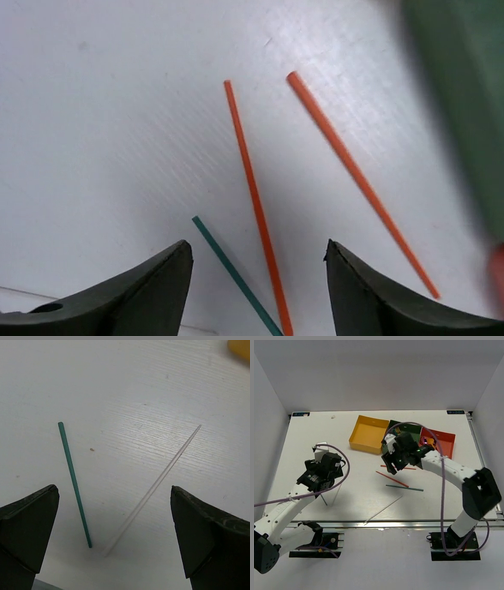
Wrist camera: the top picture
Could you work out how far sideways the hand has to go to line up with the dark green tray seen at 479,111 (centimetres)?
11 right

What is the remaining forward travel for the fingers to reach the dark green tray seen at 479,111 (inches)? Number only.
3

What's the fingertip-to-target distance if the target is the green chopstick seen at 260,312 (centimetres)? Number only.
12

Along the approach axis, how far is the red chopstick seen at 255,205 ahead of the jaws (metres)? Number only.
0.07

